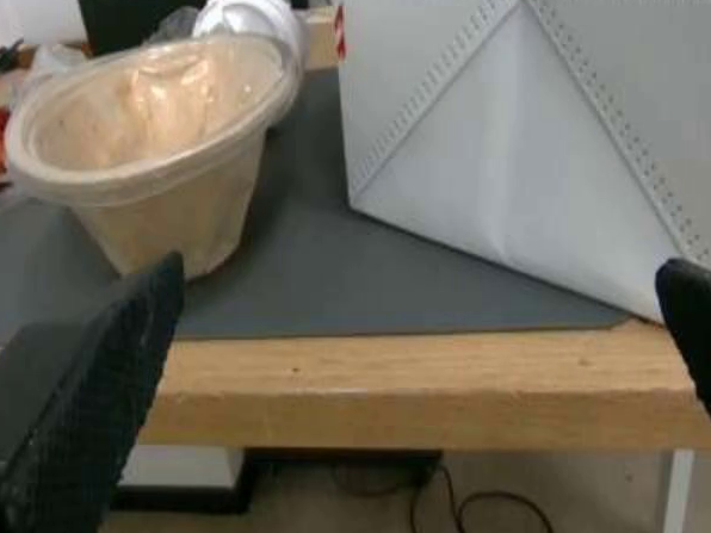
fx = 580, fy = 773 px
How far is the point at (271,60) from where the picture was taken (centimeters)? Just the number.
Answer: 36.1
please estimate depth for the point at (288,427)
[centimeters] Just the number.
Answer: 23.0
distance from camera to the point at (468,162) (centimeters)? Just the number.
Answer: 26.2
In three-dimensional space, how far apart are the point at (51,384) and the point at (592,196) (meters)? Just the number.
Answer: 0.198
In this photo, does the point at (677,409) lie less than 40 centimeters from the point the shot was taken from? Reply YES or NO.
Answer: YES
